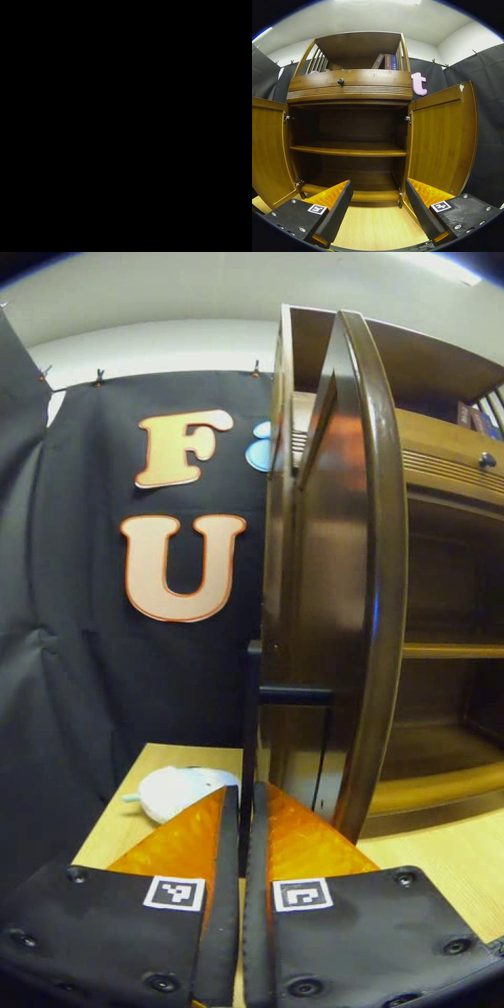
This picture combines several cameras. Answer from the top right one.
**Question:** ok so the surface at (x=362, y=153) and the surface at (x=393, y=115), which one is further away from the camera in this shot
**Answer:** surface at (x=393, y=115)

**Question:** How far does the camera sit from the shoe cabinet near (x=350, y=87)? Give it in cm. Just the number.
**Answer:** 40.9

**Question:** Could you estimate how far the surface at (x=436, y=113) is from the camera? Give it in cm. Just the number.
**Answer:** 27.4

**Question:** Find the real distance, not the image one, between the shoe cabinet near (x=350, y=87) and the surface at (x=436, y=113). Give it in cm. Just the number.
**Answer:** 32.7

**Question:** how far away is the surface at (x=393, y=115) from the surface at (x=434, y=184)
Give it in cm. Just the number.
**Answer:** 63.2

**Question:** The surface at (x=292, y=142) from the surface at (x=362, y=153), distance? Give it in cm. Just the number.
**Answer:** 36.3

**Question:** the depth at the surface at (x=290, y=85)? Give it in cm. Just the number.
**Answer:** 37.5

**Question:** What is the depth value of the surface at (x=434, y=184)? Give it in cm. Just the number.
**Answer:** 24.7

